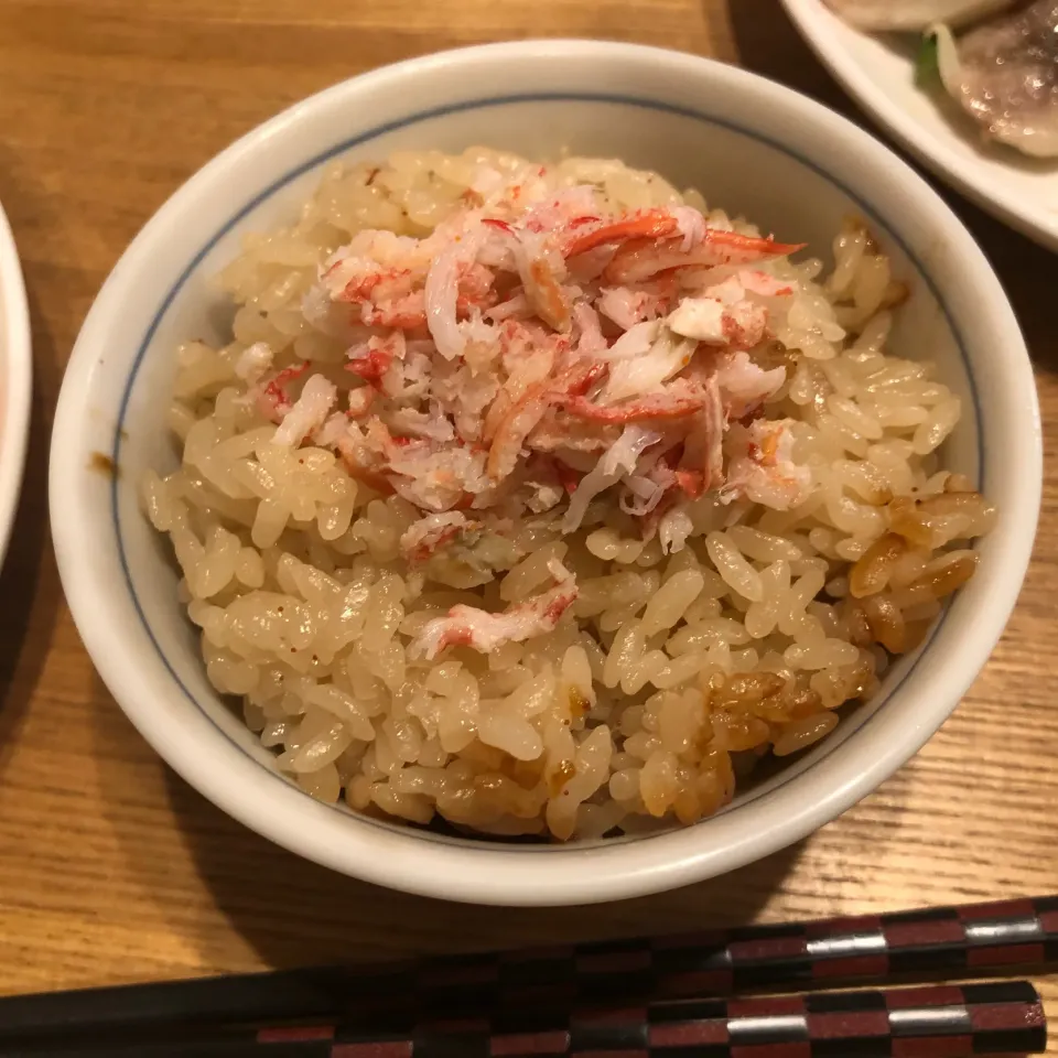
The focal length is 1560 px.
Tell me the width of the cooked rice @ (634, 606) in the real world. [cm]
9.8 cm

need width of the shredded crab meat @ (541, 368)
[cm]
6.1 cm

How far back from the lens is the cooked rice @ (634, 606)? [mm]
186 mm

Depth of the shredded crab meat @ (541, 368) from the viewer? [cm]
18.1 cm

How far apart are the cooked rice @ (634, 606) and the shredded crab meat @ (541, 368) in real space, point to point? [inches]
1.2 in

